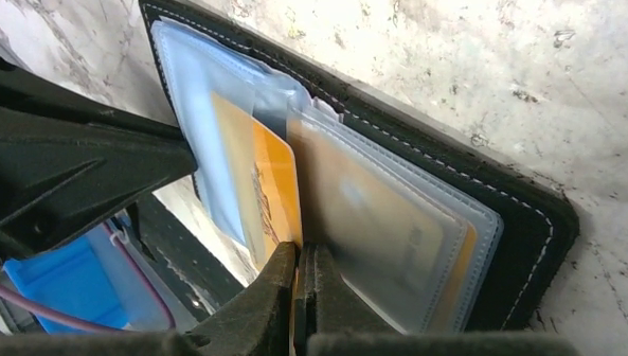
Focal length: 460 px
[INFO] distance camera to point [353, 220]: 5.1 in
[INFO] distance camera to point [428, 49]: 3.8 in
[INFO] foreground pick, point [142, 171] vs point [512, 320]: point [512, 320]
